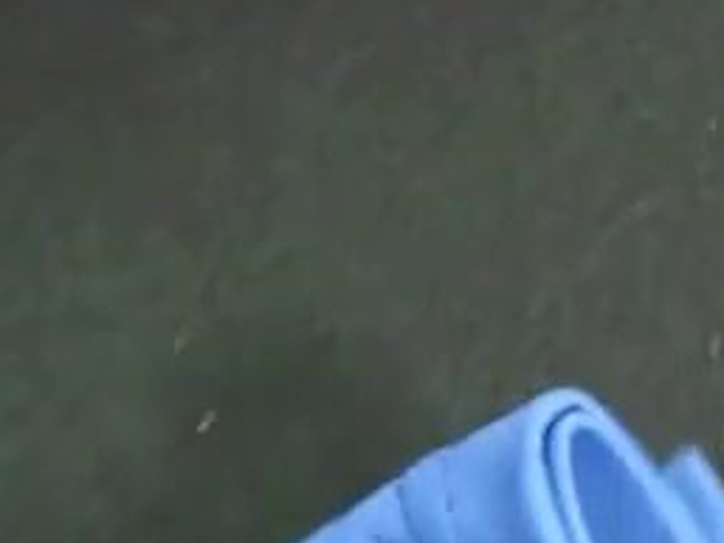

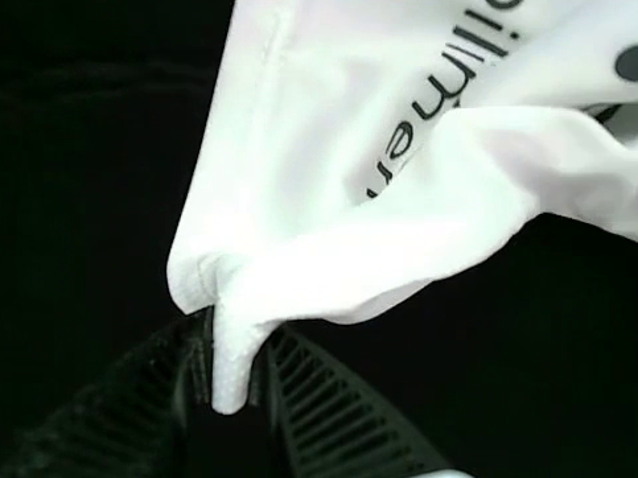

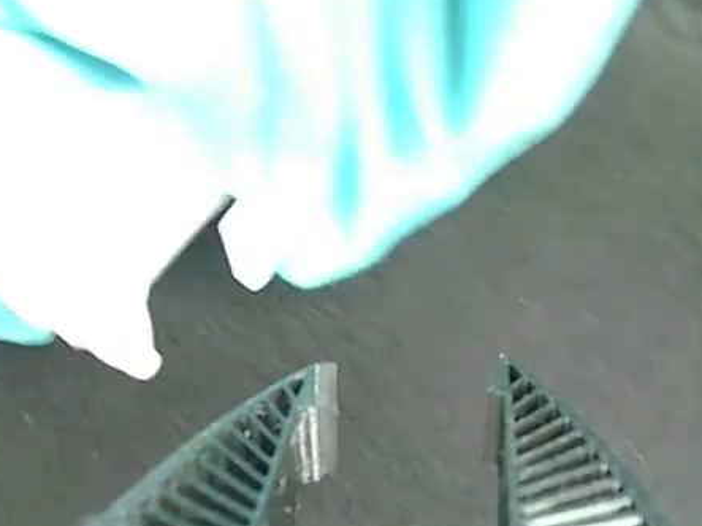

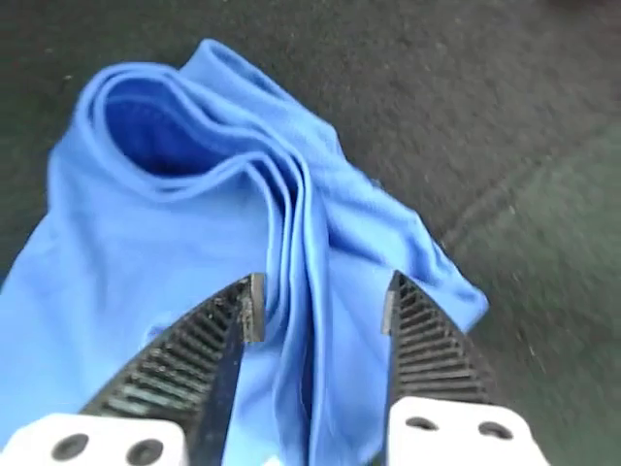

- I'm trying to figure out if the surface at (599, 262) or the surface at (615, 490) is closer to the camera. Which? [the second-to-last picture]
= surface at (615, 490)
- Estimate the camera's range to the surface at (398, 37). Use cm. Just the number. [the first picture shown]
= 15.4
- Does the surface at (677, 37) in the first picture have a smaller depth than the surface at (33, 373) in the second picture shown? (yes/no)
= yes
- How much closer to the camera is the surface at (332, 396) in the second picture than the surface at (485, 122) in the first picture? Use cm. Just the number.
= 4.7
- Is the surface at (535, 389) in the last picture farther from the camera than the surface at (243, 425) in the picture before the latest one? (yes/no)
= yes
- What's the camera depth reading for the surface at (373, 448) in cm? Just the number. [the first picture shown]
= 14.1
